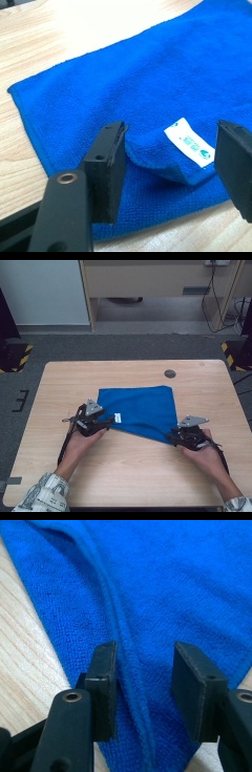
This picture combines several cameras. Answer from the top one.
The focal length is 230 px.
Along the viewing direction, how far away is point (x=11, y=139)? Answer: ~17.8 cm.
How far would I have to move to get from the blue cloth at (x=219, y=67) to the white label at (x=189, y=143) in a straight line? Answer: ~9.5 cm.
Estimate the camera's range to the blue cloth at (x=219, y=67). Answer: ~21.2 cm.
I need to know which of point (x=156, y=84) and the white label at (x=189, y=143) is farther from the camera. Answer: Point (x=156, y=84).
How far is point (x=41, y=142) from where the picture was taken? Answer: ~17.3 cm.
